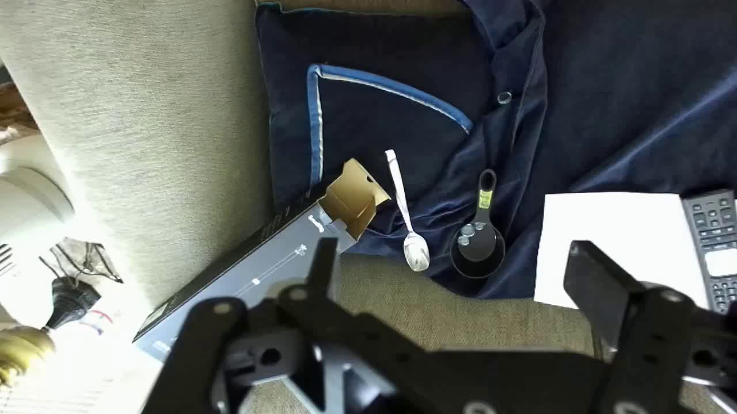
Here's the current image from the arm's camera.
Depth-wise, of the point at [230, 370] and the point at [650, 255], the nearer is the point at [230, 370].
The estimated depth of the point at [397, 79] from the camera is 59.2 centimeters.
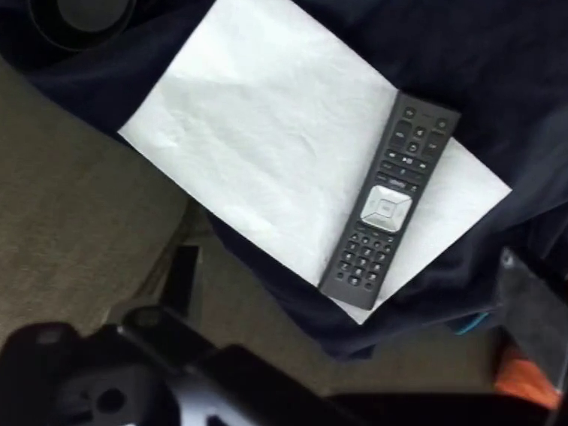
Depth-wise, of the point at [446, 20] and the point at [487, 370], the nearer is the point at [446, 20].
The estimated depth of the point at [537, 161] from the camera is 46.3 centimeters.
